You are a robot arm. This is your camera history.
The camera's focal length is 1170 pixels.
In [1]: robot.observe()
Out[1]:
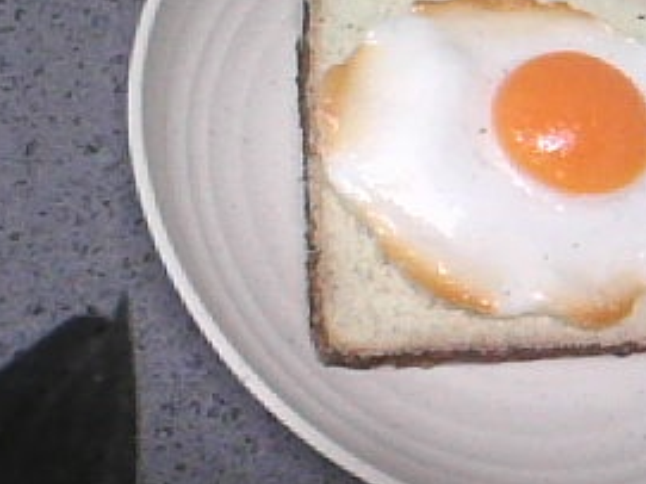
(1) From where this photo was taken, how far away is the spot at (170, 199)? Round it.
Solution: 10 inches
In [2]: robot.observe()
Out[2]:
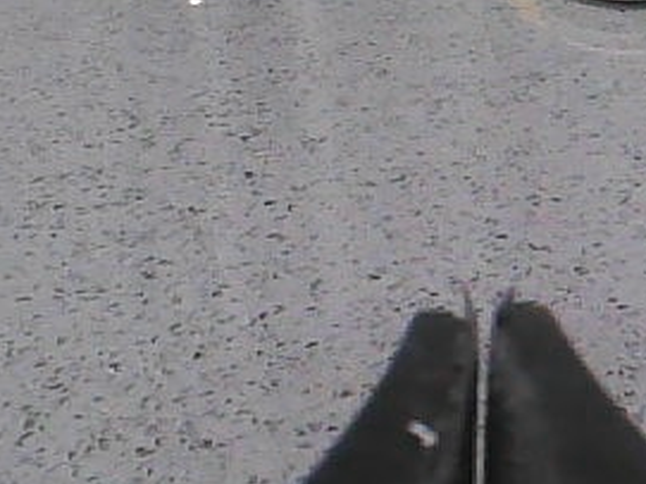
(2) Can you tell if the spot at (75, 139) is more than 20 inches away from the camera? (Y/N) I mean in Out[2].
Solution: N
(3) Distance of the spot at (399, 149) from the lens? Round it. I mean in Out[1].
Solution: 11 inches
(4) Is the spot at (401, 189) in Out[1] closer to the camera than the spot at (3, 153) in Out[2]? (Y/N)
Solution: Y
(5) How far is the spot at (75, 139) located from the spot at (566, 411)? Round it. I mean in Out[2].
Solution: 11 inches
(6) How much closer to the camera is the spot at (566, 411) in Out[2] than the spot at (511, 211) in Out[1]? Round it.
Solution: 7 inches
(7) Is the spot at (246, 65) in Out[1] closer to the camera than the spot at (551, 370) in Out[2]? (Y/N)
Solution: N
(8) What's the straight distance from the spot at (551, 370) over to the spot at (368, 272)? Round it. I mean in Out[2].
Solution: 7 inches
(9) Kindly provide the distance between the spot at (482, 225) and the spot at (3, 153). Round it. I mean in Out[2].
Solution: 6 inches
